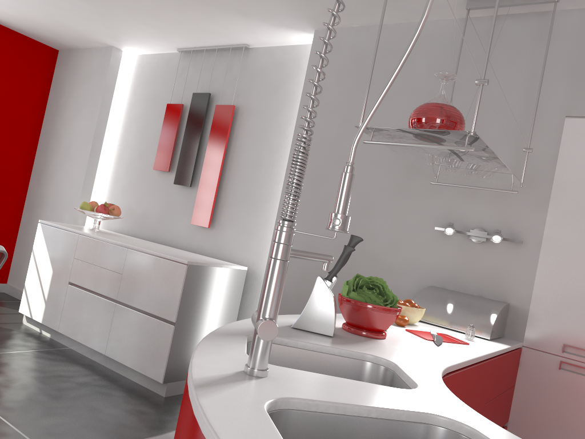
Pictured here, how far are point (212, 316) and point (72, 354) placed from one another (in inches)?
44.5

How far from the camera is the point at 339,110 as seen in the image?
3306 mm

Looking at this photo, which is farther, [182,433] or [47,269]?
[47,269]

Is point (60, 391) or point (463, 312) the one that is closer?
point (463, 312)

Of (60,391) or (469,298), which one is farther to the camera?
(60,391)

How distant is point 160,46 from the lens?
4555 millimetres

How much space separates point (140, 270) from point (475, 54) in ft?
8.22

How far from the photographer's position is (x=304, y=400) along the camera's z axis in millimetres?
916

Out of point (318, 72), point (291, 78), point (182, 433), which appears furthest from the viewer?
point (291, 78)

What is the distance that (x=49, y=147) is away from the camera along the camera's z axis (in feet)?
17.1

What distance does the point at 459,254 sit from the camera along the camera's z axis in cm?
275

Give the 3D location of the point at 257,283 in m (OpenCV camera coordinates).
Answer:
(-0.26, 0.47, 3.74)

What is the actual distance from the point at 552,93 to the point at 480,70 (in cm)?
41

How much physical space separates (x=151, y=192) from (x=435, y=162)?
116 inches

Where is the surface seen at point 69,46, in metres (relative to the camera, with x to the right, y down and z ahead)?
(-2.25, -1.75, 5.12)

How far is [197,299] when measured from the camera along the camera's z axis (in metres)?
3.34

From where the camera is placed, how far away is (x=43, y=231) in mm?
4187

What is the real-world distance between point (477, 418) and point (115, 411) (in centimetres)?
239

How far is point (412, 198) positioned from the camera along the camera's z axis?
294cm

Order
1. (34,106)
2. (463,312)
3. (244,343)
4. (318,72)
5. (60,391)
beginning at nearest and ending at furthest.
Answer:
(318,72)
(244,343)
(463,312)
(60,391)
(34,106)

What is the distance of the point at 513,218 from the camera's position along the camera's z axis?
2.62 m

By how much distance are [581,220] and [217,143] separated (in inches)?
105

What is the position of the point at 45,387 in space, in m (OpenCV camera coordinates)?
(-1.46, 0.99, 3.00)
